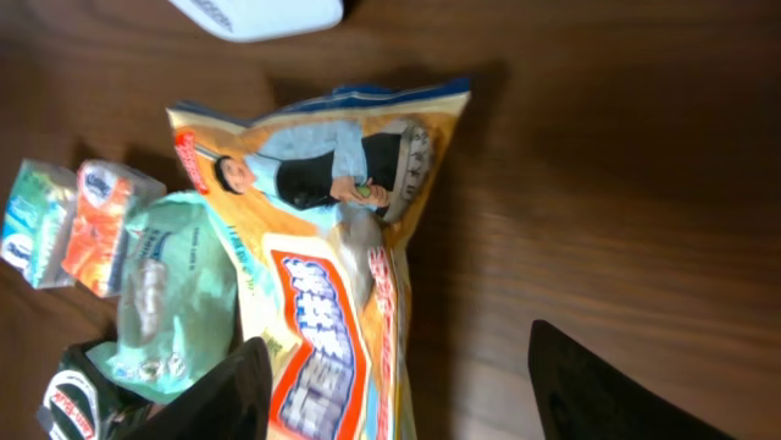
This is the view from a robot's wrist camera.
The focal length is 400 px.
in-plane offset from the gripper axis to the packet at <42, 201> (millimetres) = 223 to the left and 24 down
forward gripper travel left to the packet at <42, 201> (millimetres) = 161
